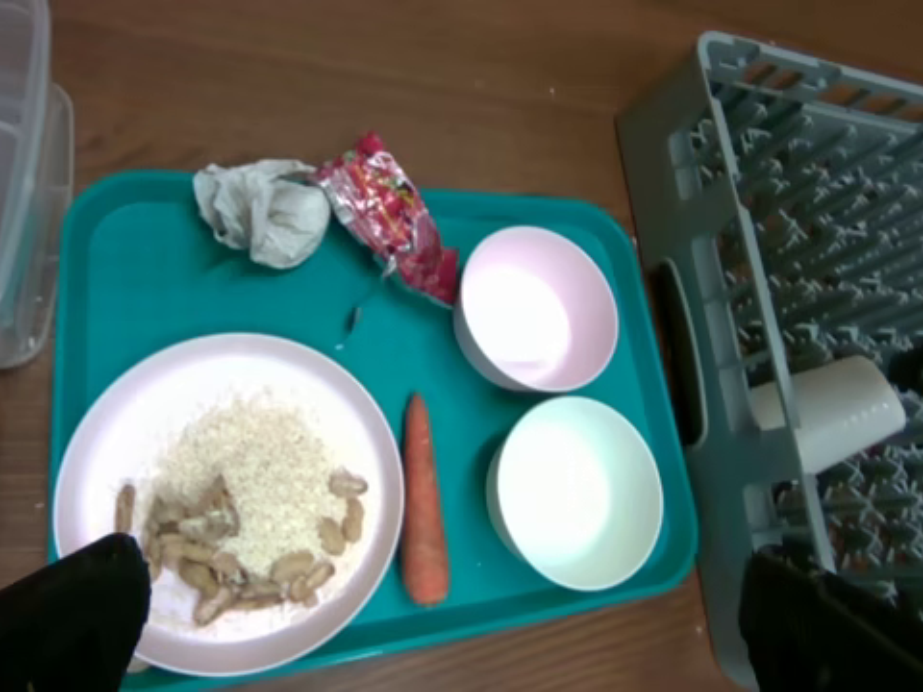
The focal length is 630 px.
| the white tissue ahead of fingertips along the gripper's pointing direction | 29.8 centimetres |
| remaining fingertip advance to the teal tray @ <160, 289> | 29.2 centimetres |
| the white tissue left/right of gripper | Left |
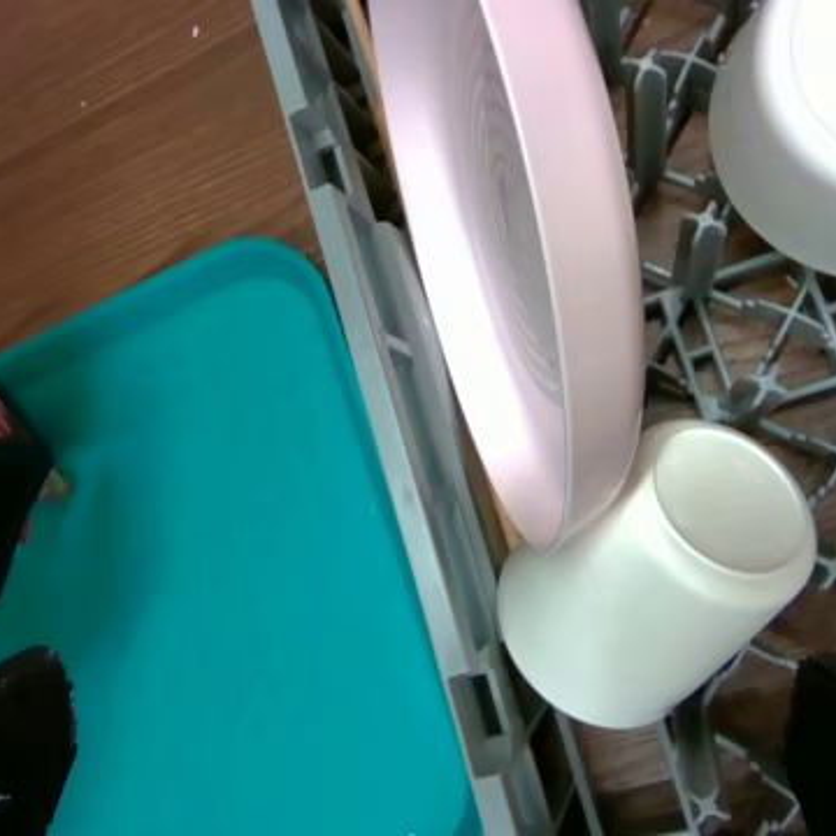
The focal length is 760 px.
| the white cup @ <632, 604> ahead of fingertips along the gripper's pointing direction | 8.6 centimetres |
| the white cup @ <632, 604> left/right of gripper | Right |
